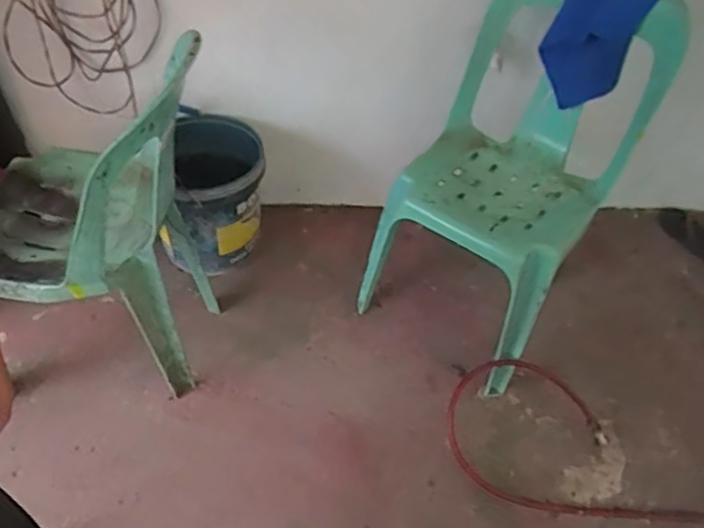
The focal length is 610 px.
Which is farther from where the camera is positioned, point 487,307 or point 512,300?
point 487,307

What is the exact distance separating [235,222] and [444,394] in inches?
26.16

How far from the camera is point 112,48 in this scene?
1.424 meters

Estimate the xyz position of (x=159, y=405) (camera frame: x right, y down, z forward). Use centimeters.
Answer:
(-44.3, 32.5, 139.0)

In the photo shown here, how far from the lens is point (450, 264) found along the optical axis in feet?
5.815

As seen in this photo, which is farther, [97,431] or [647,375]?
[647,375]

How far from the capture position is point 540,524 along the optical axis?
4.171ft

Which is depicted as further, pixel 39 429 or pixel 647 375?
pixel 647 375

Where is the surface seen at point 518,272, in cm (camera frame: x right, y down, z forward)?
(32.6, 1.7, 122.2)

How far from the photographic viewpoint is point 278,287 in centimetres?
164.5

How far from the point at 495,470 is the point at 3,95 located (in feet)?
5.101

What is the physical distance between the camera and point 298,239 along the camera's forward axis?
187.4cm

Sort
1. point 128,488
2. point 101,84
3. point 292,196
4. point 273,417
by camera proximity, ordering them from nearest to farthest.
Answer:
point 128,488 → point 273,417 → point 101,84 → point 292,196

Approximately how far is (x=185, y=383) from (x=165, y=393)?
54 millimetres

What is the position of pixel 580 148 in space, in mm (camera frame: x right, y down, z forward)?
(502, -255, 1375)

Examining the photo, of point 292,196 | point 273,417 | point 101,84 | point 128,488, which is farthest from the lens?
point 292,196

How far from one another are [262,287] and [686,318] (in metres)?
1.163

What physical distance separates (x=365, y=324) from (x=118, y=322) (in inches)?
25.06

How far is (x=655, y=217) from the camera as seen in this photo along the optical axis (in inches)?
77.97

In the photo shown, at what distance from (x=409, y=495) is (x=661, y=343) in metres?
0.852

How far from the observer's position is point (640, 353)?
1622 millimetres

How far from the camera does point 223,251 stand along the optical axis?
157.7 cm

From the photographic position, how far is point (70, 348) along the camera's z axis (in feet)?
4.954
